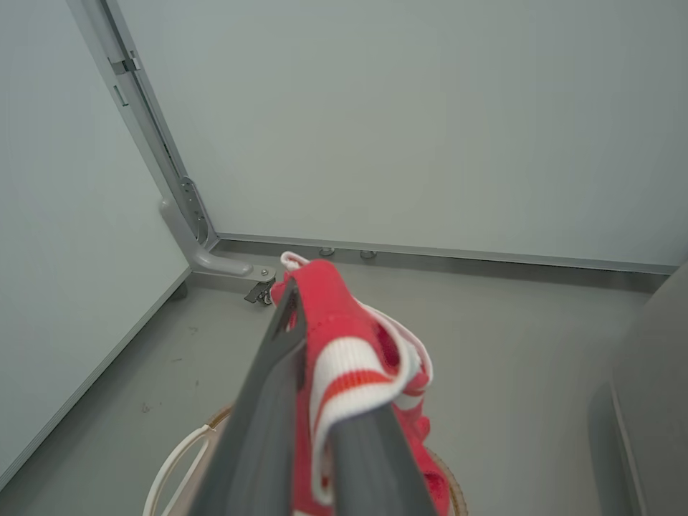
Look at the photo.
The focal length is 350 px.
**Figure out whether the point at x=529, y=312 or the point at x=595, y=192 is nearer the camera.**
the point at x=595, y=192

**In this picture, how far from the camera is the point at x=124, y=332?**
60.5 cm

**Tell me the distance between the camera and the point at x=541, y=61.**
48.0 cm

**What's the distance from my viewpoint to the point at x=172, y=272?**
70.8 cm

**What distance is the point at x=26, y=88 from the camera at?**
41.1 cm

